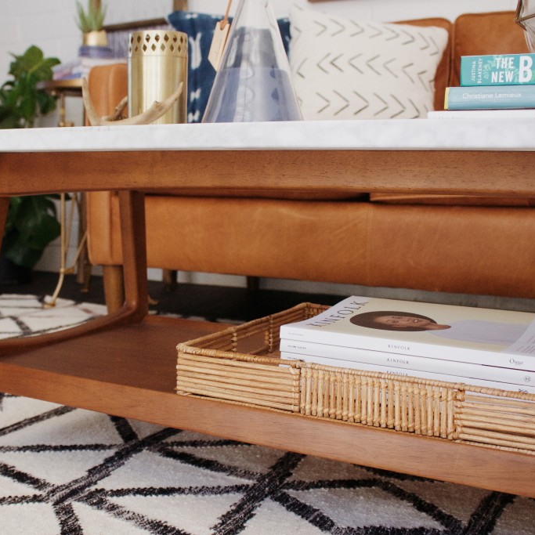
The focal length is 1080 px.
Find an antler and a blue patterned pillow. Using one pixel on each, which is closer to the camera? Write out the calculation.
Antler: pixel (120, 108), depth ~ 187.4 cm
Blue patterned pillow: pixel (200, 55), depth ~ 289.3 cm
Comparison: 187.4 < 289.3
Answer: antler
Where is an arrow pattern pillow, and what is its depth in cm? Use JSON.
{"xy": [363, 66], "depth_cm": 275.8}
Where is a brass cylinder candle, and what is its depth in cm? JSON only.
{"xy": [157, 72], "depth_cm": 184.1}
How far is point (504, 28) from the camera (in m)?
2.81
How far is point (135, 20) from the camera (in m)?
3.80
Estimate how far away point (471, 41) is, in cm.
286.1
